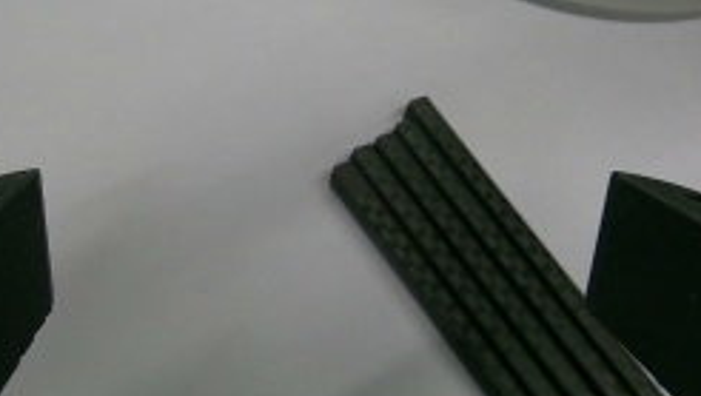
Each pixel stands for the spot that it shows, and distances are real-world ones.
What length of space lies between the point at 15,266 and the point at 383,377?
8.1cm

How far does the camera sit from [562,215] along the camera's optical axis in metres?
0.155

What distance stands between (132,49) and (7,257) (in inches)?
3.68

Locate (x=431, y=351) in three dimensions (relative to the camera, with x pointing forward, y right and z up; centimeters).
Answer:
(13.6, 1.7, -3.2)

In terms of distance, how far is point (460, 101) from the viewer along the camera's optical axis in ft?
0.534

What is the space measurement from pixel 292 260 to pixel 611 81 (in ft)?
0.326

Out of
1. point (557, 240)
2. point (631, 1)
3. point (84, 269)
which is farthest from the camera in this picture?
point (631, 1)

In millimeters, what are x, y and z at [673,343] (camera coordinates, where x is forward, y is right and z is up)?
(85, 40, -18)

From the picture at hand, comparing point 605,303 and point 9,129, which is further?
point 9,129

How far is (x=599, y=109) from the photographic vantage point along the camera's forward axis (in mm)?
169

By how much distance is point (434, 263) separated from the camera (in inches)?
5.50

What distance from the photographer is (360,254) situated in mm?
142

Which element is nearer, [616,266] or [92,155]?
[616,266]

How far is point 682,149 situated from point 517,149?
43 mm

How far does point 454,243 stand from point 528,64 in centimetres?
5.9

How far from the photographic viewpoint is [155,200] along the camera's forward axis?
13.9cm

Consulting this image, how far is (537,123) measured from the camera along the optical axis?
0.164 meters

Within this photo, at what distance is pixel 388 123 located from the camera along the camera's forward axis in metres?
0.157

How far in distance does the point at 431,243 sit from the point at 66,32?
107 millimetres

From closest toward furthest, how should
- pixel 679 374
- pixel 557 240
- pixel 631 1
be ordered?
pixel 679 374, pixel 557 240, pixel 631 1

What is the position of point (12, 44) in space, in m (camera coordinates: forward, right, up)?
(0.149, -0.088, 0.040)

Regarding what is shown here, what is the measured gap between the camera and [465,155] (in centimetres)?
15.1

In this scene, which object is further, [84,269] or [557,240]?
[557,240]
